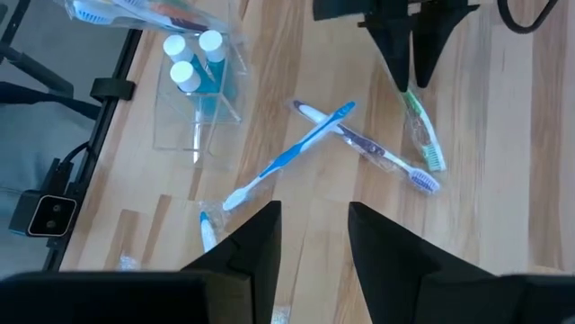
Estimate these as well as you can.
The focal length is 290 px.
[request] Estimate the camera's range to pixel <22, 47>.
[reply] Approx. 151.1 cm.
[request] between pixel <550, 220> and pixel <382, 287> which is further from camera
[reply] Pixel <550, 220>.
[request] What's the distance to pixel <109, 214> from the camera position?
[reply] Approx. 34.9 cm.
[request] Is pixel <206, 209> at less than 18 cm from the camera? Reply YES or NO.
[reply] NO.
[request] depth of pixel <305, 21>
[reply] Approx. 38.1 cm.
[request] Range to pixel <363, 305>?
[reply] Approx. 29.2 cm.
[request] How far is pixel <382, 287> from pixel <22, 47>?
[reply] Approx. 210.6 cm.
